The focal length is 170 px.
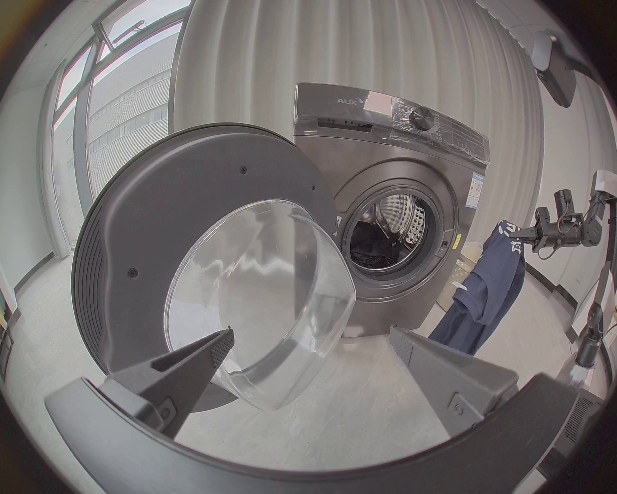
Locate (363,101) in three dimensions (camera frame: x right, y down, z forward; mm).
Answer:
(118, -312, 277)

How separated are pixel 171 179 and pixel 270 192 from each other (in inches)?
4.20

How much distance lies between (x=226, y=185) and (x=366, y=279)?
0.479 meters

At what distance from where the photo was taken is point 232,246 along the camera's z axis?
6.70 inches

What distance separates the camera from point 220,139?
0.114m

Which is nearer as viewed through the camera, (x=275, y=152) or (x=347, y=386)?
(x=275, y=152)

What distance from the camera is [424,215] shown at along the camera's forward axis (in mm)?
470

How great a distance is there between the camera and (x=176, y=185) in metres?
0.098

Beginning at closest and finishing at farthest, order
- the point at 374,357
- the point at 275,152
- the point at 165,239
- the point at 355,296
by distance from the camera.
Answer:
the point at 165,239, the point at 275,152, the point at 355,296, the point at 374,357

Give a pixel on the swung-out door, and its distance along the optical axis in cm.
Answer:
(212, 258), 15.2 cm

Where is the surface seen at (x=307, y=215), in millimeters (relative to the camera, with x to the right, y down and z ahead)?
(-2, -49, 263)

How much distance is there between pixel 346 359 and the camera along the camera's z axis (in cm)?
57.0

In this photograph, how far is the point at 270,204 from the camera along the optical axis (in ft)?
0.628

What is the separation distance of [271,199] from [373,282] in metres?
0.446

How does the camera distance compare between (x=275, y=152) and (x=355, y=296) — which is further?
(x=355, y=296)

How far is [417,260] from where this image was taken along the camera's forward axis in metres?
0.512

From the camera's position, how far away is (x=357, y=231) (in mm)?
730

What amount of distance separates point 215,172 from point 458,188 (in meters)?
0.571
